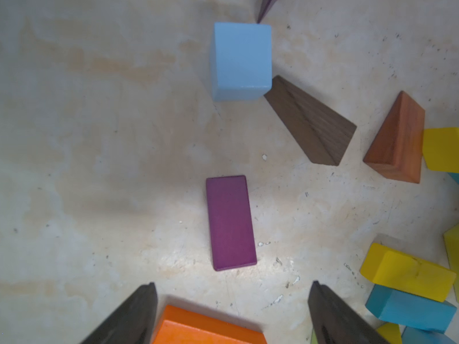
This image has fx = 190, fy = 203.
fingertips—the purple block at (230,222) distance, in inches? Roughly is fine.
Around 2 in to the purple block at (230,222).

